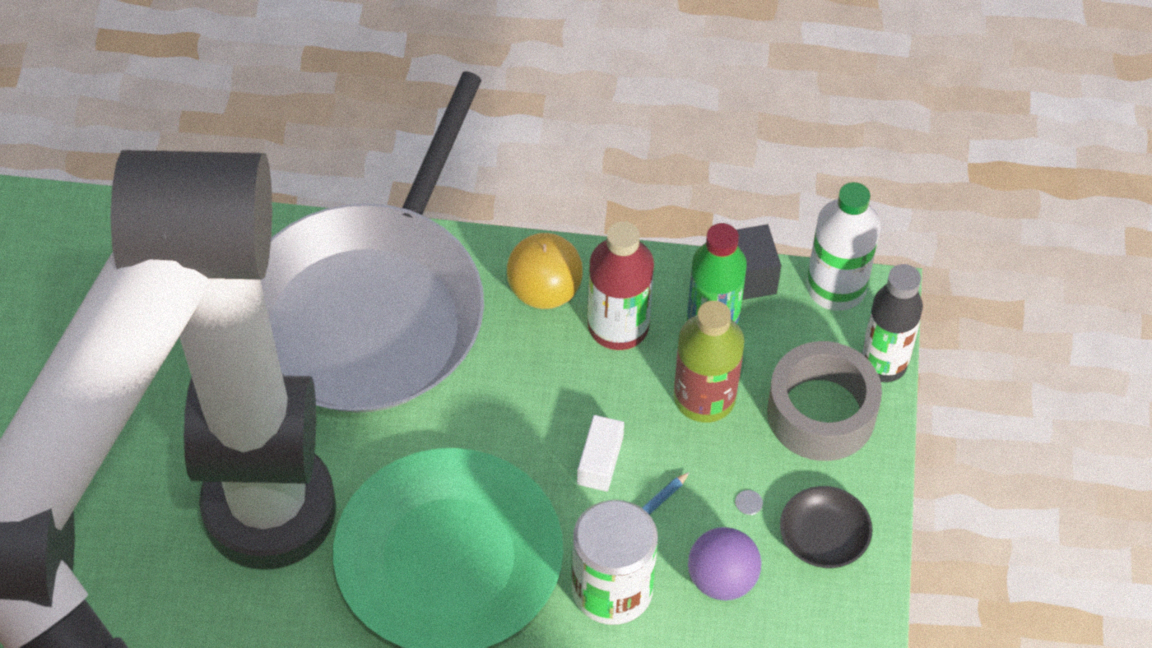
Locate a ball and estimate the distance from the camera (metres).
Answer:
[724, 563], 1.974 metres

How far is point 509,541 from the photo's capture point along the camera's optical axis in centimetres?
204.9

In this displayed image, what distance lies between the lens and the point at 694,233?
318.9 centimetres

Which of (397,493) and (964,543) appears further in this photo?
(964,543)

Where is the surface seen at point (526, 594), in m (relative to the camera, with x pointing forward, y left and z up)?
(2.011, 0.045, -0.246)

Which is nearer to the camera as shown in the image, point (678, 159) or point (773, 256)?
point (773, 256)

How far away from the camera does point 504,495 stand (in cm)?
206.8

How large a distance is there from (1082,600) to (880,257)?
1.919 feet

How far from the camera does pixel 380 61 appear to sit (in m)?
3.354

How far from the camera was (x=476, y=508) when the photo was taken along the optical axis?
2.068m

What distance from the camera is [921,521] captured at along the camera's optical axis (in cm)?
294.0

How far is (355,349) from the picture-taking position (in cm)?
216.1

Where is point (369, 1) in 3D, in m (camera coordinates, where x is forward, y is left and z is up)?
(3.419, 0.320, 0.500)

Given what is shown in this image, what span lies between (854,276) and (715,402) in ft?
0.628

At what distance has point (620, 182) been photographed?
10.619ft

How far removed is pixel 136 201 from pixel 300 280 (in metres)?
0.631

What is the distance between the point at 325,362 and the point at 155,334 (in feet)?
1.804

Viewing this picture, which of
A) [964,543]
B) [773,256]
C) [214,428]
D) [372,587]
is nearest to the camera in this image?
[214,428]
